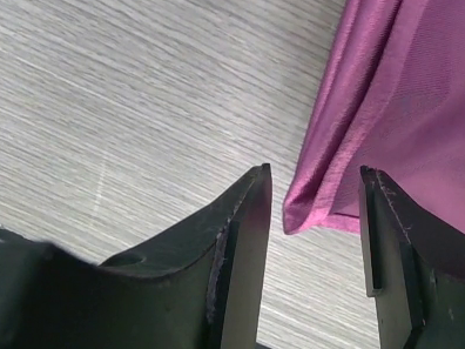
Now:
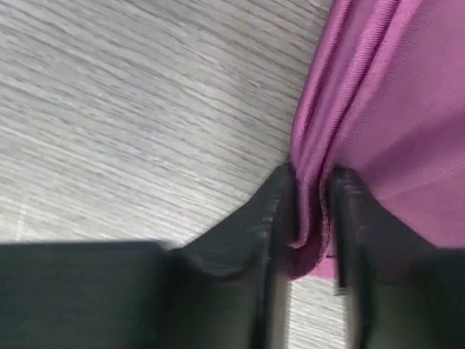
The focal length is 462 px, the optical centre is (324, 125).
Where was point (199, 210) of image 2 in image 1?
[234, 164]
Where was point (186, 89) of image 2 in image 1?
[221, 64]
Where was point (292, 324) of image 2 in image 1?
[312, 266]
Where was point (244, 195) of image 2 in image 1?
[270, 154]
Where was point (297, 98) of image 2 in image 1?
[310, 73]
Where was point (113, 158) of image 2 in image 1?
[168, 117]
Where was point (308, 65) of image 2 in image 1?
[318, 45]
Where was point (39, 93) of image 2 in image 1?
[113, 65]
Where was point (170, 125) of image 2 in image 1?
[210, 92]
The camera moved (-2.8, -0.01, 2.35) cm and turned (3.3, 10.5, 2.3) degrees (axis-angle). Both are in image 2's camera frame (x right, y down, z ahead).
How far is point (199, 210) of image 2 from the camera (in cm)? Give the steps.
Same point in image 1: (234, 164)
Lens distortion: small
With the camera's turn undone = (234, 164) rotated by (-3.3, -10.5, -2.3) degrees = (143, 200)
Disparity in x = 143 − 199 = -56 px
Pixels from centre = 143 − 324 = -181 px
Depth = (focal length × move right − pixels from centre × move ahead) ÷ disparity = (462 × (-2.8) − (-181) × 2.35) ÷ (-56) = (-1293.6 − (-425.35)) ÷ (-56) = -868.25 ÷ (-56) = 15.5 cm
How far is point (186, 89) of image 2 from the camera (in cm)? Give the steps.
Same point in image 1: (221, 64)
Lens distortion: small
With the camera's turn undone = (221, 64) rotated by (-3.3, -10.5, -2.3) degrees = (126, 94)
Disparity in x = 126 − 186 = -60 px
Pixels from centre = 126 − 324 = -198 px
Depth = (focal length × move right − pixels from centre × move ahead) ÷ disparity = (462 × (-2.8) − (-198) × 2.35) ÷ (-60) = (-1293.6 − (-465.3)) ÷ (-60) = -828.3 ÷ (-60) = 13.8 cm
